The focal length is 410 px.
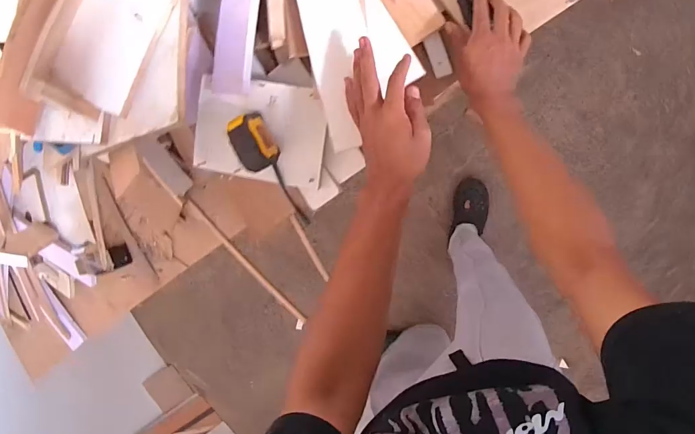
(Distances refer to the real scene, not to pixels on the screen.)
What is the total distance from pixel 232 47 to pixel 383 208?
1.043 ft

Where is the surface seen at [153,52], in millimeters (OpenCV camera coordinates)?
(-274, -207, 487)

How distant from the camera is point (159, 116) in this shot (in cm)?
47.9

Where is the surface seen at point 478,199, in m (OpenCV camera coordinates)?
(0.411, -0.048, 1.257)

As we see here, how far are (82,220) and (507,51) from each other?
89.1 centimetres

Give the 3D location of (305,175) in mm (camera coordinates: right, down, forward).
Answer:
(-63, -60, 604)

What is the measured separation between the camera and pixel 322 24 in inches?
20.07

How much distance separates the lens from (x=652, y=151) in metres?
1.153

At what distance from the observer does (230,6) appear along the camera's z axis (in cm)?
52.1

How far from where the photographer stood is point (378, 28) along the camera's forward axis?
524 millimetres

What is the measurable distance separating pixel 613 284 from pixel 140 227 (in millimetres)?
783

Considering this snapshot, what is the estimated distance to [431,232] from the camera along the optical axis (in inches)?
53.29

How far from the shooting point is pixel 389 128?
0.451m

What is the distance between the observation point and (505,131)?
19.25 inches

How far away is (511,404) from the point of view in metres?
0.348
